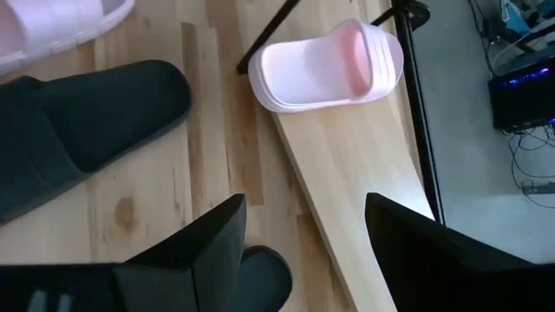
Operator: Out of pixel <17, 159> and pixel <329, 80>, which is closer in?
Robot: Pixel <17, 159>.
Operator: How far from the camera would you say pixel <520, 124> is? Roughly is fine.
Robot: 228 centimetres.
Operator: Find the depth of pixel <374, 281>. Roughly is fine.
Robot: 36 centimetres.
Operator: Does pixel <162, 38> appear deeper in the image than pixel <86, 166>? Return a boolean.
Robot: True
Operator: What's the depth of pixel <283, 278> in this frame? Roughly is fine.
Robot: 32 centimetres.
